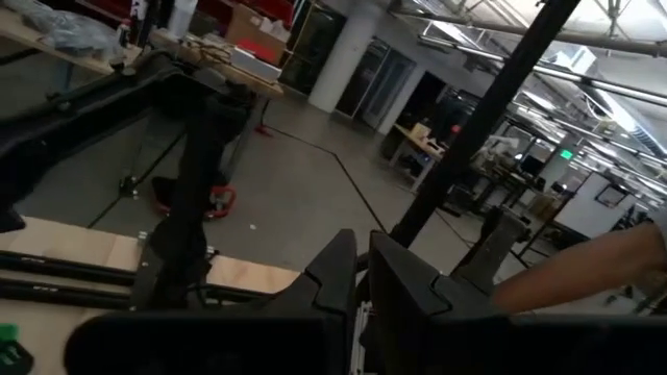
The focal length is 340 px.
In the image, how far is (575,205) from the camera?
4.402 meters

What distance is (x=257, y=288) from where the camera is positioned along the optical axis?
2.449 feet

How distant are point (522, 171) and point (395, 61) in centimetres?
286.8

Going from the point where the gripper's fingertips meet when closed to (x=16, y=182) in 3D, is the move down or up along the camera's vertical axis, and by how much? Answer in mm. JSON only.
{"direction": "up", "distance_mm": 26}

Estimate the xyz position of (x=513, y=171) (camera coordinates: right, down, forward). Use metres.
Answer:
(2.853, -0.310, 5.392)

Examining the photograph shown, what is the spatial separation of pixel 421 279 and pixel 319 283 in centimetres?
2.2

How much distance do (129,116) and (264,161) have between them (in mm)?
3417

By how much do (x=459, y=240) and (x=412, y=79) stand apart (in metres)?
3.067

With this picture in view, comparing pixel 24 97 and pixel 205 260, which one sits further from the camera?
pixel 24 97

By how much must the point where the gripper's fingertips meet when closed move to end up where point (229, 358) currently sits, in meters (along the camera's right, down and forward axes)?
(-0.021, -0.001, -0.074)

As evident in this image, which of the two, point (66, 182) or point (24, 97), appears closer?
point (66, 182)

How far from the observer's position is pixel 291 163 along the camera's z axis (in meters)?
4.078

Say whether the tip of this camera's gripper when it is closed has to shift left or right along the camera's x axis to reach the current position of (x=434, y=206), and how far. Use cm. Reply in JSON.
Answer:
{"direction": "right", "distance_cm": 17.5}

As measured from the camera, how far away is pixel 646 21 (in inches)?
128.50

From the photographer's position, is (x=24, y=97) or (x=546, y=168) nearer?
(x=24, y=97)

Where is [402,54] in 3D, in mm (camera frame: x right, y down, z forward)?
(1195, -2419, 5983)

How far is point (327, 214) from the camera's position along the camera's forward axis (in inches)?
132.42

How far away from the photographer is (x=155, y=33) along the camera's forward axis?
1.840 m

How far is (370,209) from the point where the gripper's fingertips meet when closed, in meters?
3.986

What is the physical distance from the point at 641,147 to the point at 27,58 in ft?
24.636

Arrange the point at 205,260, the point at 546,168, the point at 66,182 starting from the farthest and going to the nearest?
the point at 546,168 → the point at 66,182 → the point at 205,260

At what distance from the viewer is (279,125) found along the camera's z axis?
519.7cm

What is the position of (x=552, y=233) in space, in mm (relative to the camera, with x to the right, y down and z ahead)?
(3197, 636, 4926)

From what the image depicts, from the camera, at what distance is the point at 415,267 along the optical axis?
0.077 m

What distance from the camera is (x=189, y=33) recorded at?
2113 millimetres

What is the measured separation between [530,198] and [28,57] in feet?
20.926

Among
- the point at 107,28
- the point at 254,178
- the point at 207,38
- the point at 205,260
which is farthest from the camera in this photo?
the point at 254,178
